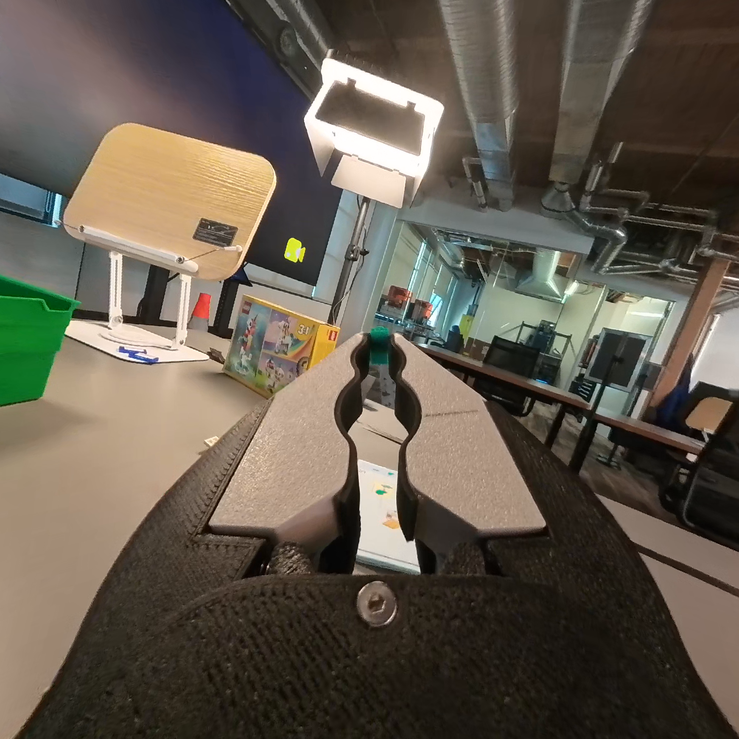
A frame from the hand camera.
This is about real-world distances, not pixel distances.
Pixel (487,142) and pixel (490,127) sit about 0.25 m from each other.
Between pixel (719,35) and pixel (308,77), the nearer to the camera turns out to be pixel (308,77).
From where the picture was taken, pixel (487,142) is about 3.29 m away.
As for pixel (570,715) and pixel (248,128), the farther away is pixel (248,128).
Pixel (197,21) sits 1.34 m from the camera.
